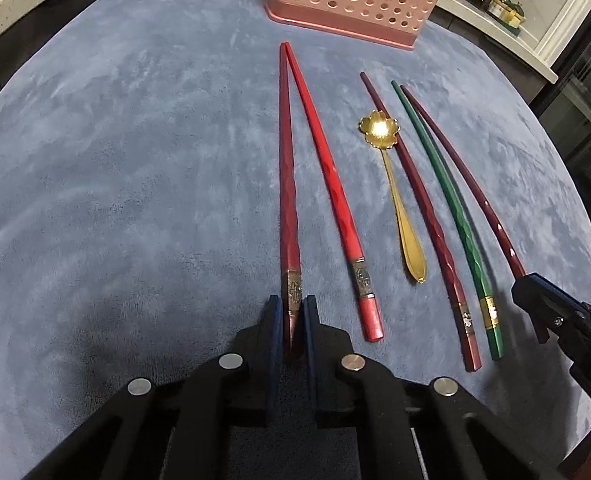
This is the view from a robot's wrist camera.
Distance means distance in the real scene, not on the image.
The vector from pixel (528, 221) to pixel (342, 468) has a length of 24 cm.
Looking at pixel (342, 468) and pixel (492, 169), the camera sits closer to pixel (342, 468).
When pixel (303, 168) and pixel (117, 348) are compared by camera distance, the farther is pixel (303, 168).
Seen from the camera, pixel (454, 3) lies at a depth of 51 cm.
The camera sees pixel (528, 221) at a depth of 21 cm.
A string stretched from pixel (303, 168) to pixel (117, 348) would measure 13 cm.
